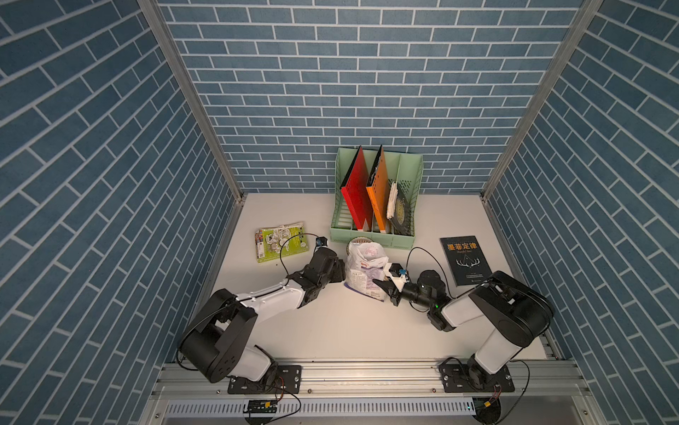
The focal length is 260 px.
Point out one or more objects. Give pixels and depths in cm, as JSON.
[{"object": "black book with antlers", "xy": [468, 266], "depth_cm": 98.5}, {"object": "dark patterned book in organizer", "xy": [402, 224], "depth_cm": 99.5}, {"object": "small black electronics board", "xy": [266, 405], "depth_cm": 72.4}, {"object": "orange folder", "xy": [379, 196], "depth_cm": 92.5}, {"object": "red folder", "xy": [356, 194], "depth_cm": 86.4}, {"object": "mint green file organizer", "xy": [406, 168], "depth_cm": 105.0}]
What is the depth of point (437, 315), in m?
0.71
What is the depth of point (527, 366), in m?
0.67
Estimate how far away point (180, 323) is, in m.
0.85
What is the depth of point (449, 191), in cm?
127.1
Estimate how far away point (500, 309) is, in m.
0.49
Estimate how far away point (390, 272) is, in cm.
75.9
